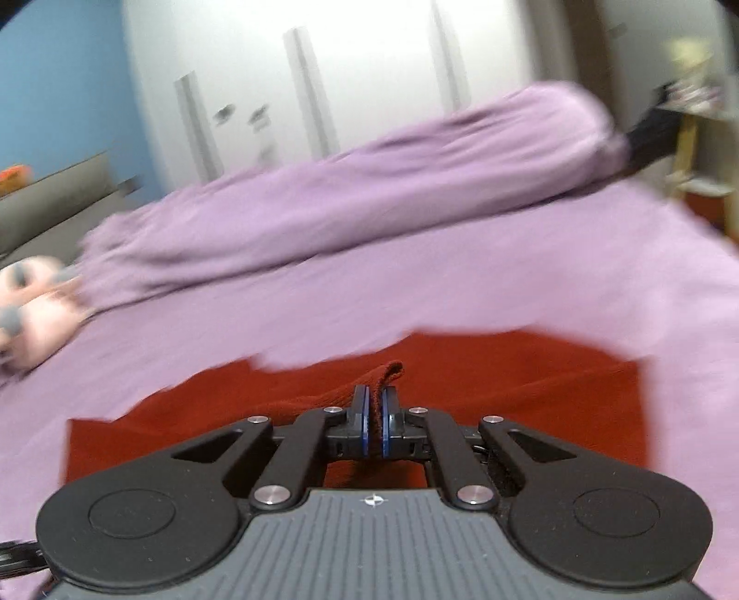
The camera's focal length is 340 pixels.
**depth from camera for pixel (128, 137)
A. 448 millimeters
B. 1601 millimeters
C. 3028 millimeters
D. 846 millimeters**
B

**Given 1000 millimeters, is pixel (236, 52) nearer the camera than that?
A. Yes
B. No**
B

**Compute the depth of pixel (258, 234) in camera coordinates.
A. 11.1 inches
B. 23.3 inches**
B

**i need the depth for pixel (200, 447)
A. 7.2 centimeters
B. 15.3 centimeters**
A

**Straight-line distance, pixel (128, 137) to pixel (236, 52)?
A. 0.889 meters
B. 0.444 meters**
A

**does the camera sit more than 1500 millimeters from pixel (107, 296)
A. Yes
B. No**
B

